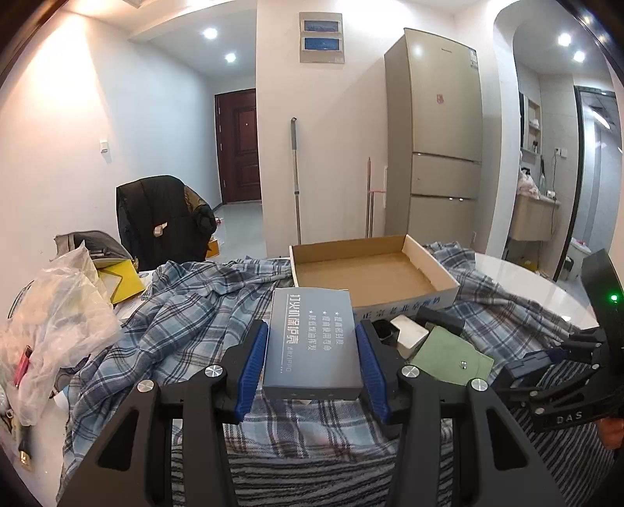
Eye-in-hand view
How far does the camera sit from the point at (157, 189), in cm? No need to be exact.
approximately 118 cm
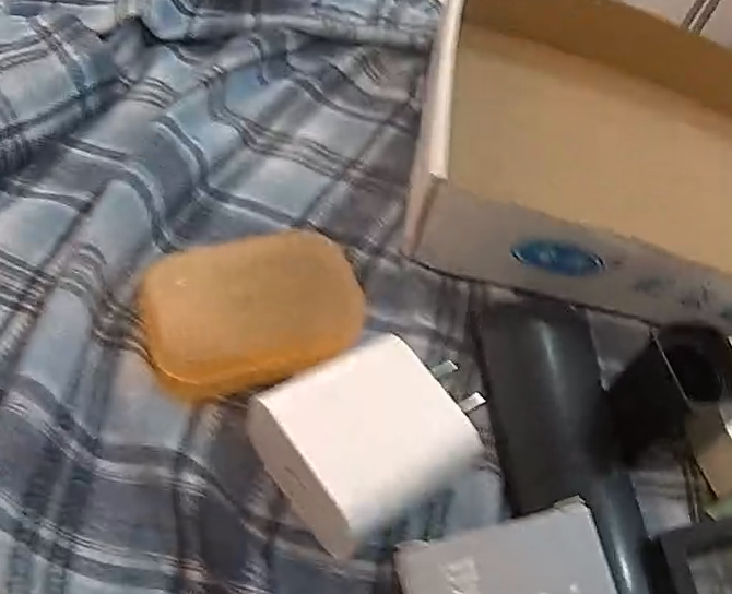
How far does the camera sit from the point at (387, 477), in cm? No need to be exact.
approximately 15 cm
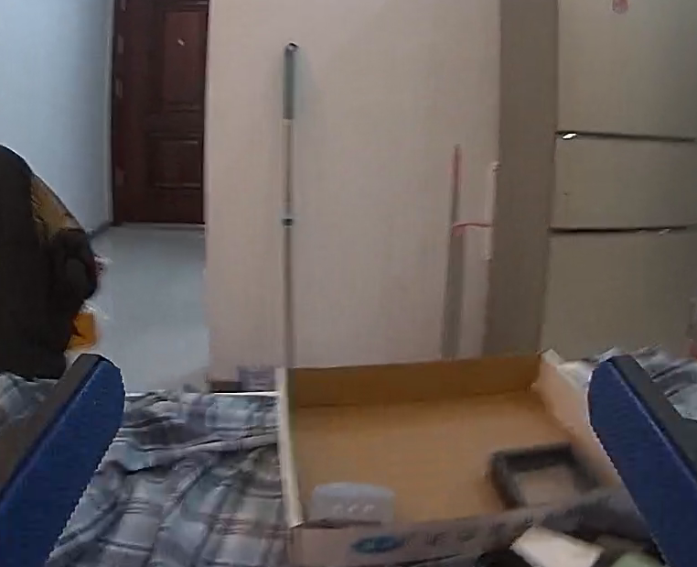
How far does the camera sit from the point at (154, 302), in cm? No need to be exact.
approximately 278 cm
